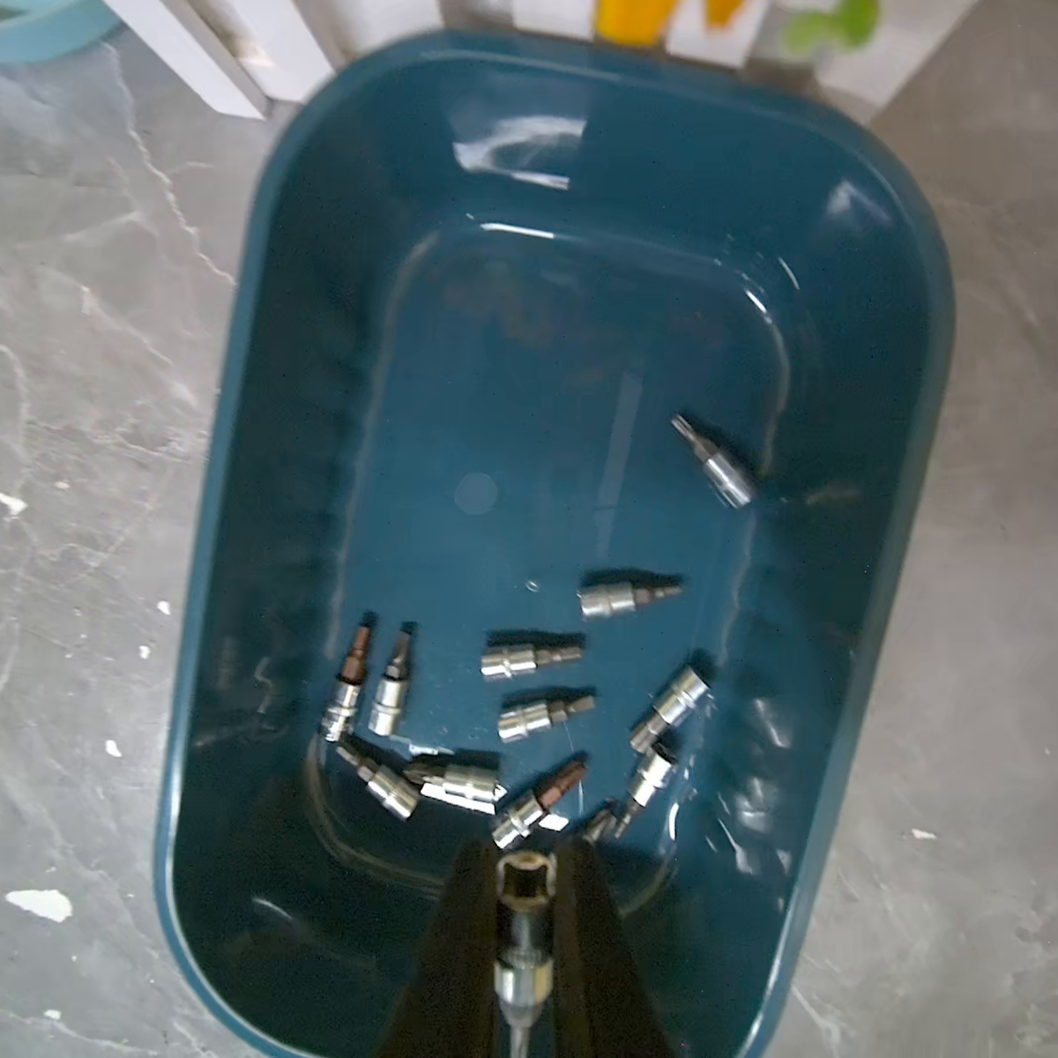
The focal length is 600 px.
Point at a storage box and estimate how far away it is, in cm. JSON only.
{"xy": [223, 459], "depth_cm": 15.1}
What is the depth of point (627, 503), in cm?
20.3
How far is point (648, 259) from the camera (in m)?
0.194
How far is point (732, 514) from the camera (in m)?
0.200
